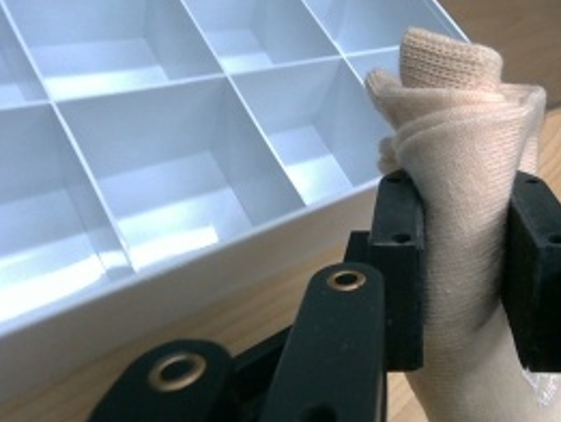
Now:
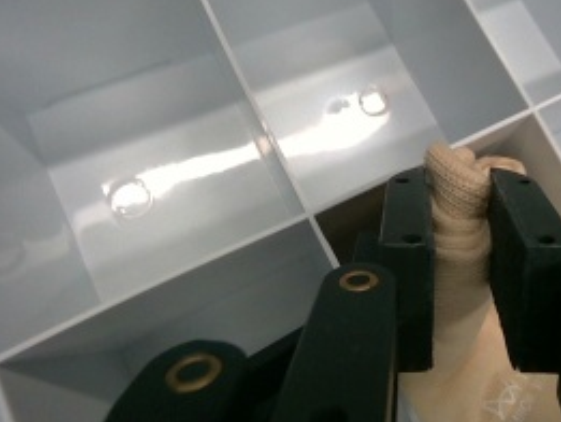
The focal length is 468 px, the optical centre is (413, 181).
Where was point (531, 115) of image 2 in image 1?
[226, 77]
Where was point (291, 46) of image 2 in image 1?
[73, 55]
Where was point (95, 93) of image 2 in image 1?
out of view
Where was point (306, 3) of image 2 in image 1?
[89, 26]
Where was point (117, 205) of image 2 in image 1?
out of view
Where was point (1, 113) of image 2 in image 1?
out of view
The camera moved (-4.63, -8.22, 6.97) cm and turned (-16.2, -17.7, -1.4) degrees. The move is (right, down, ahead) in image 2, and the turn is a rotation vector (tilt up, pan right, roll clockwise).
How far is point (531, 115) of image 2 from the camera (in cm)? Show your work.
Match in image 1: (226, 77)
Lens distortion: small
With the camera's turn undone = (226, 77) rotated by (16.2, 17.7, 1.4) degrees = (374, -65)
Parallax in y = -65 - 115 = -180 px
Pixels from centre = -65 - 181 = -246 px
Depth = (focal length · move down - pixels from centre · move ahead) / parallax = (468 · (-8.22) - (-246) · 6.97) / (-180) = (-3846.96 - (-1714.62)) / (-180) = -2132.34 / (-180) = 11.8 cm
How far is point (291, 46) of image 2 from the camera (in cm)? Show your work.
Match in image 1: (73, 55)
Lens distortion: small
With the camera's turn undone = (73, 55) rotated by (16.2, 17.7, 1.4) degrees = (238, -76)
Parallax in y = -76 - 46 = -122 px
Pixels from centre = -76 - 181 = -257 px
Depth = (focal length · move down - pixels from centre · move ahead) / parallax = (468 · (-8.22) - (-257) · 6.97) / (-122) = (-3846.96 - (-1791.29)) / (-122) = -2055.67 / (-122) = 16.8 cm
